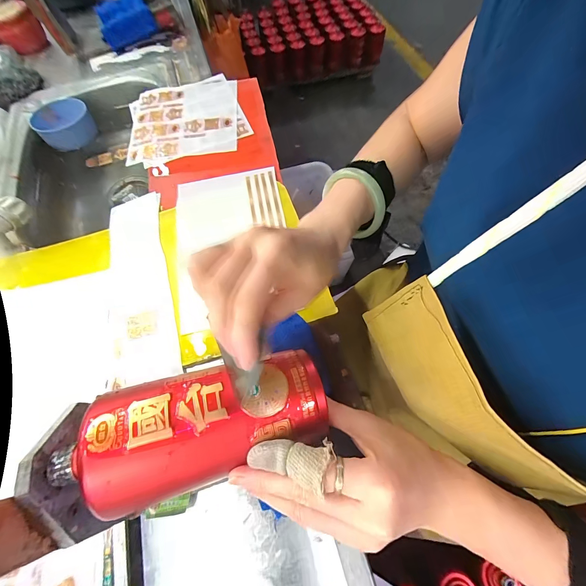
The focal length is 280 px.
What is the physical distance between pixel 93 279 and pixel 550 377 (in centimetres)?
49.4

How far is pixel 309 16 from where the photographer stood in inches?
72.19

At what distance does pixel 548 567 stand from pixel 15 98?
1.040 m

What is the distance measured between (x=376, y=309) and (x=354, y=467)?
0.119 metres

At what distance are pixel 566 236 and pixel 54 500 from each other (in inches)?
14.27

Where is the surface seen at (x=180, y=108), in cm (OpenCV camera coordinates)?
(-21.5, -35.3, 54.2)

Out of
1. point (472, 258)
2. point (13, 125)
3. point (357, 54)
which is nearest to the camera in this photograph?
point (472, 258)

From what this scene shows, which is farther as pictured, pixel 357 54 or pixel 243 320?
pixel 357 54

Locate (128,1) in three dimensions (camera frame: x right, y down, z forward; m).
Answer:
(-0.381, -0.675, 0.657)

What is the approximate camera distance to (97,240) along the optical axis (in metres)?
0.417

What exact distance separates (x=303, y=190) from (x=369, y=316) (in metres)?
0.984

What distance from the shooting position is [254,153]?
469mm

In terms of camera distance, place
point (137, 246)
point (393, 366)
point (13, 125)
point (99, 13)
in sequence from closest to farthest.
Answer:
point (393, 366) → point (137, 246) → point (13, 125) → point (99, 13)

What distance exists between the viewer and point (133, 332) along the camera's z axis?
0.357 metres

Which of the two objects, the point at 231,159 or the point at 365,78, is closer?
the point at 231,159

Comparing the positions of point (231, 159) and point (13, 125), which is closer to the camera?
point (231, 159)

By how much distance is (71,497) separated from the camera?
0.205m

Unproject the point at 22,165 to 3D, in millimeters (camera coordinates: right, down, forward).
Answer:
(-521, -246, 546)

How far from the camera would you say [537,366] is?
6.70 inches

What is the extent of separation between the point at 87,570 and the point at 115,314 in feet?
0.856

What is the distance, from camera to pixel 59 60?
774 millimetres

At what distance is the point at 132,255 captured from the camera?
0.404 m

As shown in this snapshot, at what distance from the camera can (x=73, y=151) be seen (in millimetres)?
611
